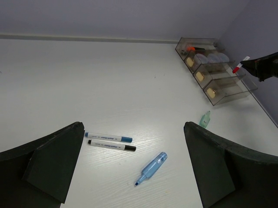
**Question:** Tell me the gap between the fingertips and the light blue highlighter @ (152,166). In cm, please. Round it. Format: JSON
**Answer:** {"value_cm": 31}

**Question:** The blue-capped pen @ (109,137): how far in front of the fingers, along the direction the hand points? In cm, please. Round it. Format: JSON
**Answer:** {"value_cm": 13}

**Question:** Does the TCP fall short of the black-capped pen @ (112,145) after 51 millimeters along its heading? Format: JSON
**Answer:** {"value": true}

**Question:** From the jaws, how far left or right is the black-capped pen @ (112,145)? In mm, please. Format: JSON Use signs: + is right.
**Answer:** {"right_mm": -64}

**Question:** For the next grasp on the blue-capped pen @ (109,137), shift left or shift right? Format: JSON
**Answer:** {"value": "left"}

